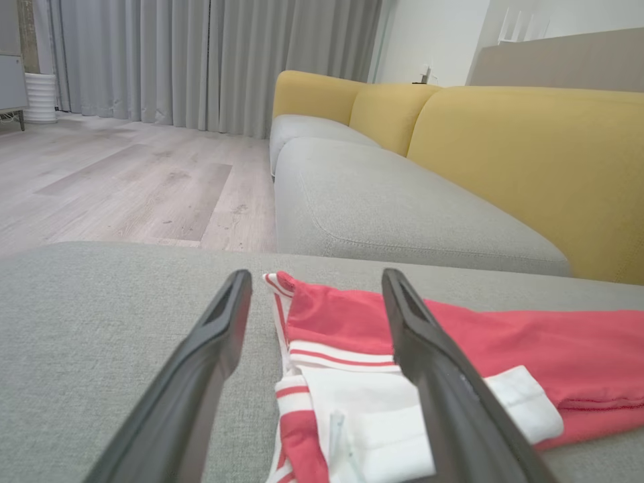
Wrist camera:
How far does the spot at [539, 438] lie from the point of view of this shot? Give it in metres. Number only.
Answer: 0.165
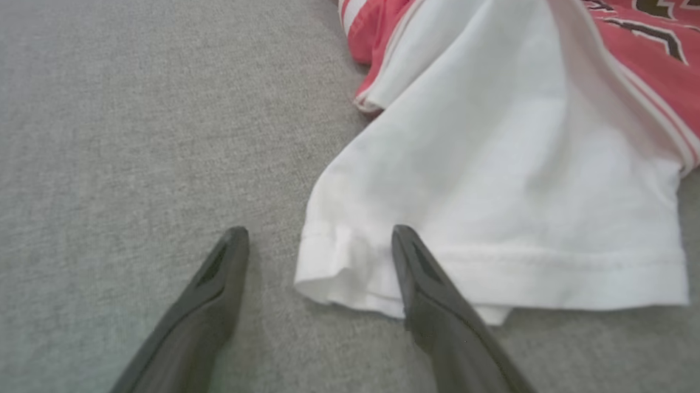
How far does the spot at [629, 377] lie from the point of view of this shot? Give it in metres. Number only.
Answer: 0.091
